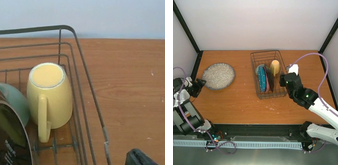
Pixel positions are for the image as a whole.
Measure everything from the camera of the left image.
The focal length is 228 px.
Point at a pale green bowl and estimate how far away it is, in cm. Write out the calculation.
Position in the image: (16, 102)
Edge pixels: (4, 83), (29, 117)
Span in the image = √((29 - 4)² + (117 - 83)²) = 42 px
Actual span ≈ 8.0 cm
Distance from the camera = focal length × actual span / span in the image = 228 × 8.0 / 42 = 43.4 cm
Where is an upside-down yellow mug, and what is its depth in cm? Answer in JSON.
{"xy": [49, 92], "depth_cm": 34.8}
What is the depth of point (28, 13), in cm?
57.9
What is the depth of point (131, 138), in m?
0.413
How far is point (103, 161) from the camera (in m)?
0.384
